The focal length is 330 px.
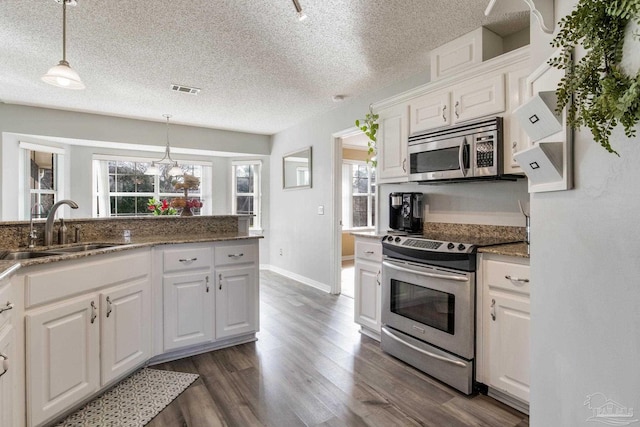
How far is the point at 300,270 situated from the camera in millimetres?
5152

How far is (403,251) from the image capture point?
2.48 m

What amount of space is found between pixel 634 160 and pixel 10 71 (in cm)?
468

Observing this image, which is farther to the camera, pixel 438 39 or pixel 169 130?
pixel 169 130

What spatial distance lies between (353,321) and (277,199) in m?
3.06

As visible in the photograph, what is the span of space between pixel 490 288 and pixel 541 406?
101 centimetres

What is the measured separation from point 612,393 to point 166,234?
3.02 metres

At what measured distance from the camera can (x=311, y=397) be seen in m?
2.04

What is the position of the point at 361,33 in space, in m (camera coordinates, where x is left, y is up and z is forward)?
(-0.32, 1.38, 2.54)

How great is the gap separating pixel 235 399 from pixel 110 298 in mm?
985

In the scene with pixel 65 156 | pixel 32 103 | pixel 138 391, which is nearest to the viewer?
pixel 138 391

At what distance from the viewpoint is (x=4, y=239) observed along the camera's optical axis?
2.12 m

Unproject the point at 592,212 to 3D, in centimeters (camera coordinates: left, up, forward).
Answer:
(-70, 0, 85)

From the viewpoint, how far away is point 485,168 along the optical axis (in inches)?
87.6

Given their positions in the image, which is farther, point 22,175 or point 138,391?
point 22,175

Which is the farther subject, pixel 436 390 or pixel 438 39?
pixel 438 39

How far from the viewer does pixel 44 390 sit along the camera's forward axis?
1.65 metres

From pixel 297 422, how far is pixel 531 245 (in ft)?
4.91

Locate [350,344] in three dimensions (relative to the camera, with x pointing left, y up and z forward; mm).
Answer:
(-259, -1115, 2818)

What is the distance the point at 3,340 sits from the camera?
137 cm

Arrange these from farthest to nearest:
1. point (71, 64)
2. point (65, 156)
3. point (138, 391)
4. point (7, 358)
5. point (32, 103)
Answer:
point (65, 156), point (32, 103), point (71, 64), point (138, 391), point (7, 358)

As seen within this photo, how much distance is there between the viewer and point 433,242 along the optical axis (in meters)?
2.28

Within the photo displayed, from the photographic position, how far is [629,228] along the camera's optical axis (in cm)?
75
